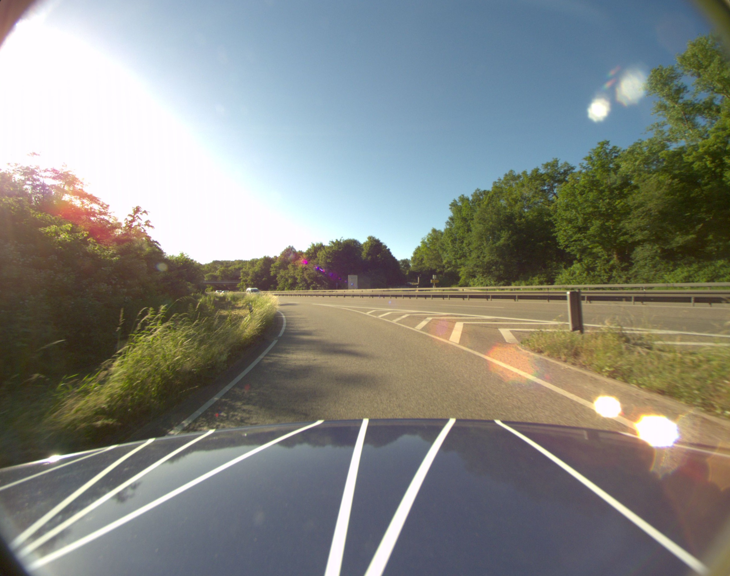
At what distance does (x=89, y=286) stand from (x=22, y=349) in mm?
3460

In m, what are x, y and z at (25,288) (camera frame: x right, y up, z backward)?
(-7.64, 0.05, -5.75)

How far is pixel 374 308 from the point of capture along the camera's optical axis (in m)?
17.5

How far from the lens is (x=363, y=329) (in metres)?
9.91

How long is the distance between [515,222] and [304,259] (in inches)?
2144

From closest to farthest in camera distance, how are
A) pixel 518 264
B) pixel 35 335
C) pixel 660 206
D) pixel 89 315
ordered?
pixel 35 335
pixel 89 315
pixel 660 206
pixel 518 264

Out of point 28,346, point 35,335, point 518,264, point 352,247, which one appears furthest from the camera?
point 352,247

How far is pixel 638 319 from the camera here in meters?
9.20

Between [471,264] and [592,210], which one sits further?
[471,264]

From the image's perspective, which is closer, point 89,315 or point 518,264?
point 89,315

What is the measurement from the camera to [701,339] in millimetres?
6170

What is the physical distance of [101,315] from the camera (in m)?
6.51

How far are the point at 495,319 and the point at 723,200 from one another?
3518 cm

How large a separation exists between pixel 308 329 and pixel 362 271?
5924cm

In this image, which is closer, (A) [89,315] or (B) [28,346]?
(B) [28,346]

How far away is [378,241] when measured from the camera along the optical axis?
70.9m

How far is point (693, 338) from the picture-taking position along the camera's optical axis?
6.27 meters

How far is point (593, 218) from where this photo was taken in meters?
32.6

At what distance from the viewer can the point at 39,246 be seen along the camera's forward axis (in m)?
7.17

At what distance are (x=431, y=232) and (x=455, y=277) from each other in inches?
586

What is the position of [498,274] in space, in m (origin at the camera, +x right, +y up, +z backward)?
(21.99, 2.69, -42.79)

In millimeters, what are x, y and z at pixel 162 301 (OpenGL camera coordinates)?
(-8920, -464, -11208)

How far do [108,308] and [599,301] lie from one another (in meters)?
22.9
